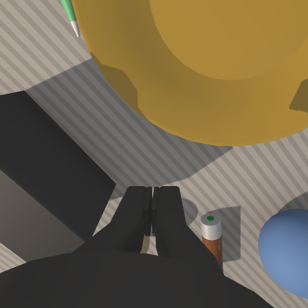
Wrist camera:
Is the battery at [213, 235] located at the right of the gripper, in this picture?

Yep

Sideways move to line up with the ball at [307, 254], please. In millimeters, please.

right: 102

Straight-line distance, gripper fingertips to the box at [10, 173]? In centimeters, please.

8

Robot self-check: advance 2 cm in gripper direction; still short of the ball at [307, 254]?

Yep

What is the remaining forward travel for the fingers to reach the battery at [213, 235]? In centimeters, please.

7

